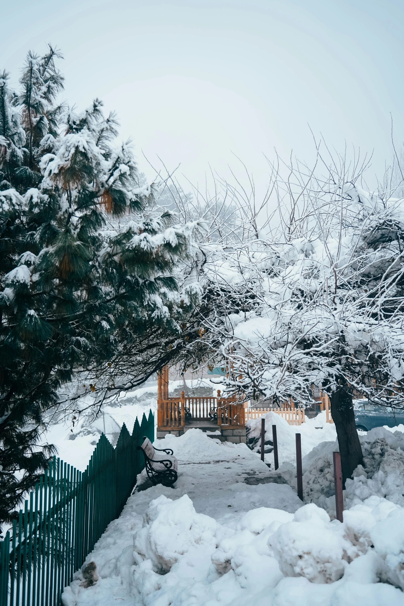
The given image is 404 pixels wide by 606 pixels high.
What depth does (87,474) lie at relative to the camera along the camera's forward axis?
196 inches

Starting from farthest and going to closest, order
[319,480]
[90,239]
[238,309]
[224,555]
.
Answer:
1. [319,480]
2. [238,309]
3. [90,239]
4. [224,555]

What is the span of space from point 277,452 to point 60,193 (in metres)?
8.18

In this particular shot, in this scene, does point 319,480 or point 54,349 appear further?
point 319,480

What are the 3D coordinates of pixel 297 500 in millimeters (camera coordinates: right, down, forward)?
(1734, 3606, 7363)

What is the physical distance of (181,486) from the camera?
8438mm

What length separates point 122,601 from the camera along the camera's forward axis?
4.12 m

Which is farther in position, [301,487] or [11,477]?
[301,487]

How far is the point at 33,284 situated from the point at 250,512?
3329 millimetres

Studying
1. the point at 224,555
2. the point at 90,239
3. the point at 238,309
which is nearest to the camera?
the point at 224,555

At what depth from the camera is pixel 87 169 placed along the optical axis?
3.66m

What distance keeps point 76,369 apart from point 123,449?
185 cm

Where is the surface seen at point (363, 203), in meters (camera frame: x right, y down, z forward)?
(2.63, -1.62, 6.59)

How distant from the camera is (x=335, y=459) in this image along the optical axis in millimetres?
5031

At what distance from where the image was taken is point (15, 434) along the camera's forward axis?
5.29m

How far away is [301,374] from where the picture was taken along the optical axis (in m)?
6.34

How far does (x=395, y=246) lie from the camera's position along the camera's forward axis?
22.3ft

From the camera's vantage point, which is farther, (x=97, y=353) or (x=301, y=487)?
(x=301, y=487)

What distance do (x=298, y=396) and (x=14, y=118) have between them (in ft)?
18.8

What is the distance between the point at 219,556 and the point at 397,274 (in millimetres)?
4136

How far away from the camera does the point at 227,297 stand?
23.6 ft

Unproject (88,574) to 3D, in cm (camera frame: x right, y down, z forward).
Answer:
(-129, 308, 459)

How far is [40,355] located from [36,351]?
0.28ft
